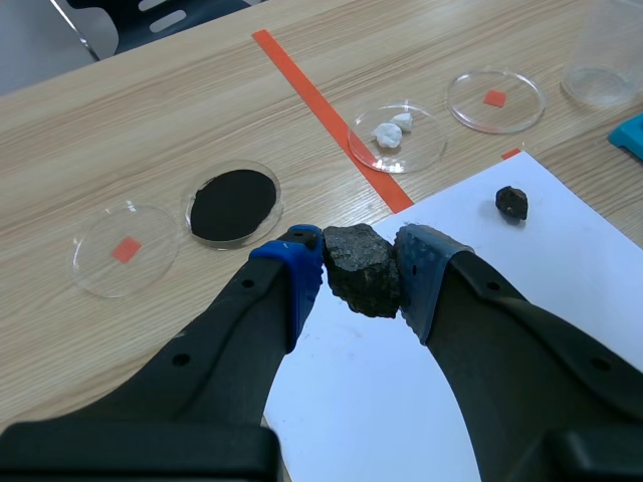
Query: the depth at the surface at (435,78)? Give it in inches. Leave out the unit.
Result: 16.4
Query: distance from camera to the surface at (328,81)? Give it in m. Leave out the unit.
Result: 0.429
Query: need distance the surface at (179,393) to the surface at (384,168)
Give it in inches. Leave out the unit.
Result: 12.3
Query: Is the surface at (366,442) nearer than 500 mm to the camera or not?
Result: Yes
